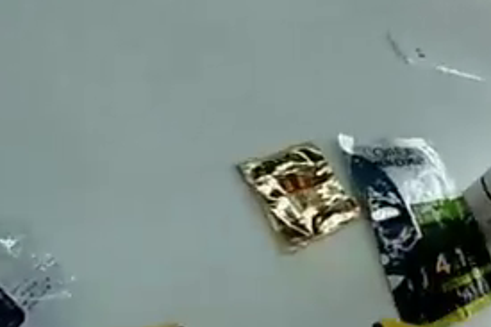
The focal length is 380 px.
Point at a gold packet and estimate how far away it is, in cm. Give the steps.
Position in the image: (297, 195)
Endpoints: (276, 153), (327, 233)
Apparent size = √((327 - 276)² + (233 - 153)²) = 95 px
Physical size ≈ 6.0 cm
Distance = focal length · physical size / apparent size = 380 · 6.0 / 95 = 24.0 cm
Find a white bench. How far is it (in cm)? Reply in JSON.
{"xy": [150, 61], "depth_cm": 24.6}
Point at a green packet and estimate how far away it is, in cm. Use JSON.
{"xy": [427, 234], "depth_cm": 25.1}
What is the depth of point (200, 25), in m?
0.289
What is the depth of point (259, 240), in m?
0.204
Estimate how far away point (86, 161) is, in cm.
18.6
